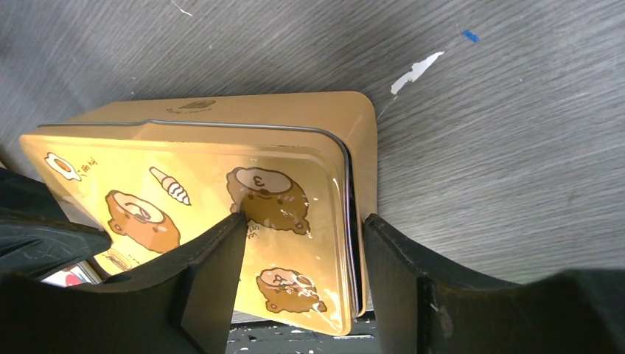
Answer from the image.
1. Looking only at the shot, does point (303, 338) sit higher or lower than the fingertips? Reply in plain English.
In the shot, point (303, 338) appears lower than the fingertips.
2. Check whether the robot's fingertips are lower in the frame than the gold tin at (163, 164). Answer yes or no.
Yes.
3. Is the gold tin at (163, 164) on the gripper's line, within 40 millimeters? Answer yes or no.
No
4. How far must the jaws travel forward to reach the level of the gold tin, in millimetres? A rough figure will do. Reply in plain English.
Estimated 17 millimeters.
